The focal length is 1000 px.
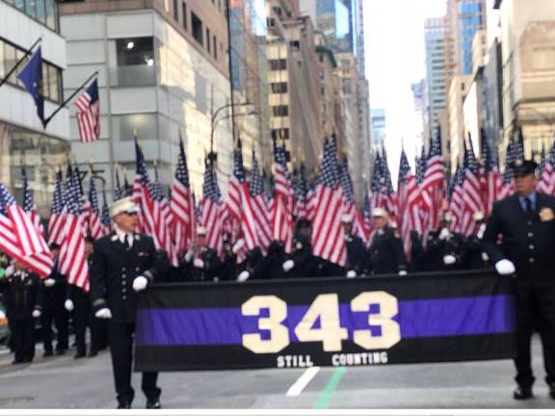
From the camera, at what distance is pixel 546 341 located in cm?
866

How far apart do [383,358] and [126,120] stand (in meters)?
45.1

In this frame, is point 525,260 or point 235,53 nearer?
point 525,260

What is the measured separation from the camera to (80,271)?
54.4ft

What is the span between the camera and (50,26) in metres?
39.5

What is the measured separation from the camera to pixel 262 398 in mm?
9648

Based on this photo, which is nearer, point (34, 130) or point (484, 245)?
point (484, 245)

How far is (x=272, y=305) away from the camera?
8922mm

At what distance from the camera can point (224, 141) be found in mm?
70545

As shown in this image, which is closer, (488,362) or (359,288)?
(359,288)

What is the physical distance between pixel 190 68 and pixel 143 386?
5203cm

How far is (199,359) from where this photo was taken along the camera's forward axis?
9.06m

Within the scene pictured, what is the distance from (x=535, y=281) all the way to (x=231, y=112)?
2469 inches

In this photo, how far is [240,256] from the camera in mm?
20575

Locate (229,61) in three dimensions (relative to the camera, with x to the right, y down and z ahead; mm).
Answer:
(-3606, -11109, 75546)

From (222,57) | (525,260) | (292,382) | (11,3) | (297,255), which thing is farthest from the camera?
(222,57)

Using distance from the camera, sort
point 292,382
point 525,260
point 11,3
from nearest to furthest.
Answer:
point 525,260 < point 292,382 < point 11,3

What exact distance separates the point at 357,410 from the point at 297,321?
5.15 ft

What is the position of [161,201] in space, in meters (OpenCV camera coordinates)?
(-2.48, -0.13, 21.30)

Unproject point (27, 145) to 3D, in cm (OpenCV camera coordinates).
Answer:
(-910, -226, 3633)

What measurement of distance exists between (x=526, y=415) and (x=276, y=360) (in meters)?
2.76

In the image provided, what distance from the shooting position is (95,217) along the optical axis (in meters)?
21.8

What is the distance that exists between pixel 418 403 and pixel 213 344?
74.6 inches
